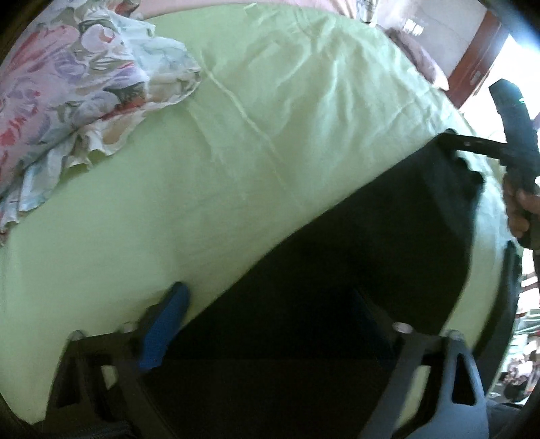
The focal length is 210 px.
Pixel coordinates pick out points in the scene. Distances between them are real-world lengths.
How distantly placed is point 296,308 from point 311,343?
0.022 metres

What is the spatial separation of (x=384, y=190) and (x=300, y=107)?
0.094 metres

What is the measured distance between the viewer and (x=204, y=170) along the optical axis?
0.404ft

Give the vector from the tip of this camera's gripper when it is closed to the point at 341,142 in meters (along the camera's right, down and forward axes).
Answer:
(0.059, -0.099, 0.013)

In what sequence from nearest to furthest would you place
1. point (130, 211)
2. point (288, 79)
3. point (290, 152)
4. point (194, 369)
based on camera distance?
point (194, 369), point (130, 211), point (290, 152), point (288, 79)

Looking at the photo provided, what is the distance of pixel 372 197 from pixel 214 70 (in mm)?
173

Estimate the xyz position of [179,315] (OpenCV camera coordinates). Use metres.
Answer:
(-0.043, 0.045, 0.092)

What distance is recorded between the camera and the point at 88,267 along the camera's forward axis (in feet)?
0.285

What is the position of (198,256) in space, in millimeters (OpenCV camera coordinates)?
(-36, 16, 109)

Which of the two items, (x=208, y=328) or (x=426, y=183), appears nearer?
(x=208, y=328)

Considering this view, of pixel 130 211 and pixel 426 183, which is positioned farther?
pixel 426 183

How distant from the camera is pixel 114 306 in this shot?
0.086 m

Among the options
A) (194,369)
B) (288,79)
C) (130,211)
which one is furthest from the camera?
(288,79)

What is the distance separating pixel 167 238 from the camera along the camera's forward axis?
4.20 inches

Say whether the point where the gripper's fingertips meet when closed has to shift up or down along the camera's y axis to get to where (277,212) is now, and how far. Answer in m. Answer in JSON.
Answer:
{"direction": "up", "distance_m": 0.043}

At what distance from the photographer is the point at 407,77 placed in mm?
252

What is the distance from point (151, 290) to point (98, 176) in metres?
0.086

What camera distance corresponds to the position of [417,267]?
0.117 m

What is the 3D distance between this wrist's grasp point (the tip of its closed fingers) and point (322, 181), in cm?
7.5

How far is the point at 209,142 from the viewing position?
0.423ft

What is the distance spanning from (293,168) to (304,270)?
65 millimetres

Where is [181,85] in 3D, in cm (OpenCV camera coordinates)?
(-7.1, -11.8, 13.4)

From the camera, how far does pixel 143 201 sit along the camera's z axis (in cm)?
10.9

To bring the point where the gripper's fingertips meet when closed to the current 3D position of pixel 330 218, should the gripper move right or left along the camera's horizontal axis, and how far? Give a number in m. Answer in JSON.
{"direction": "right", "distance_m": 0.040}

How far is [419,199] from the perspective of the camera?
0.442 feet

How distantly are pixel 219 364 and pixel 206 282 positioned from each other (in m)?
0.045

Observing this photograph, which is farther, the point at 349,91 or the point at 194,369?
the point at 349,91
